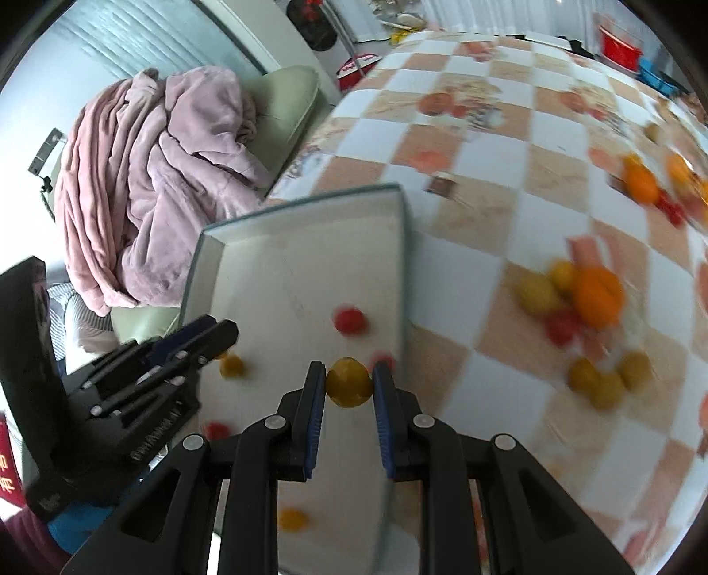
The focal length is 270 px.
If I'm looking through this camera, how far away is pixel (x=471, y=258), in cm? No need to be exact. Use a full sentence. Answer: Pixel (x=471, y=258) appears at a camera distance of 17 centimetres.
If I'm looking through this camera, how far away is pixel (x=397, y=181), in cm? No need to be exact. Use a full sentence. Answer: Pixel (x=397, y=181) appears at a camera distance of 22 centimetres.
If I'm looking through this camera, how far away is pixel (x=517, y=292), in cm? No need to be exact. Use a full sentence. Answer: Pixel (x=517, y=292) appears at a camera distance of 15 centimetres.
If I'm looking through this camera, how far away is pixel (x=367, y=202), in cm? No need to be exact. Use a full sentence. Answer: Pixel (x=367, y=202) appears at a camera distance of 19 centimetres.
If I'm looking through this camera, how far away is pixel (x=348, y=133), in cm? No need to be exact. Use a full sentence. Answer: Pixel (x=348, y=133) appears at a camera distance of 26 centimetres.
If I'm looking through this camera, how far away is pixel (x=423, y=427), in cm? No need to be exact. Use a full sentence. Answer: Pixel (x=423, y=427) appears at a camera distance of 8 centimetres.
